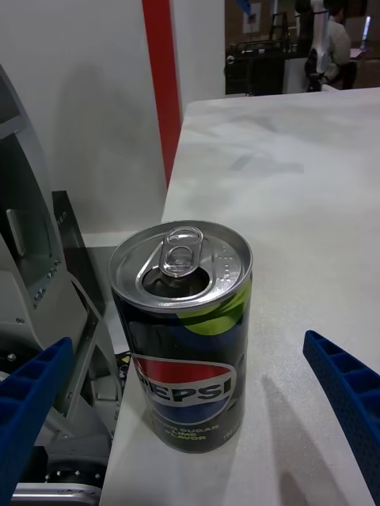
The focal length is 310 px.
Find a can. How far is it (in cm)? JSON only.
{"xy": [184, 308], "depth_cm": 9.2}
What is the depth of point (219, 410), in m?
0.128
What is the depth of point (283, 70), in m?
2.270
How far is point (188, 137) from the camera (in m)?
0.582
